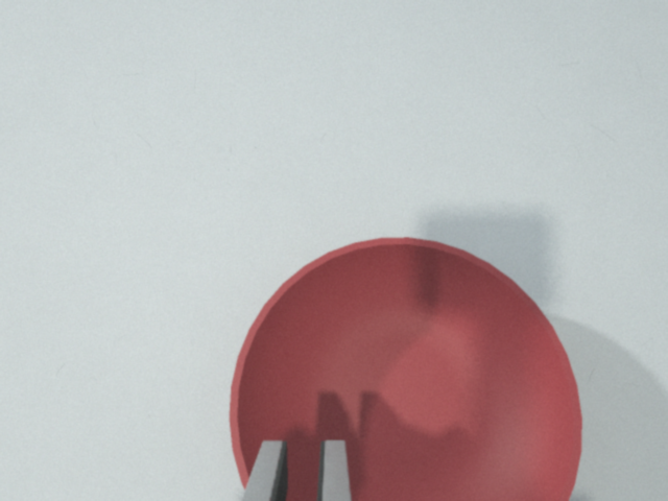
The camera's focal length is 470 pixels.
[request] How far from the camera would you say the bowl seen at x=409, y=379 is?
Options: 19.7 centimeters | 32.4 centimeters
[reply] 19.7 centimeters
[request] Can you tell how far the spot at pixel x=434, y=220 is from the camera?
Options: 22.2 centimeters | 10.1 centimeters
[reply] 22.2 centimeters
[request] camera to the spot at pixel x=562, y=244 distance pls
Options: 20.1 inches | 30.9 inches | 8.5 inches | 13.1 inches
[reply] 8.5 inches
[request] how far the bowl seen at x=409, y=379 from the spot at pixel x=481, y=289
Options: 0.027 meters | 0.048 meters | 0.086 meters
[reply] 0.048 meters
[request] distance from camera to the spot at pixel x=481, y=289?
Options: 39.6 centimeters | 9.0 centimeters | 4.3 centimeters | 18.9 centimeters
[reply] 18.9 centimeters
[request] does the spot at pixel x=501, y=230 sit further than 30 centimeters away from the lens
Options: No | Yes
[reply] No
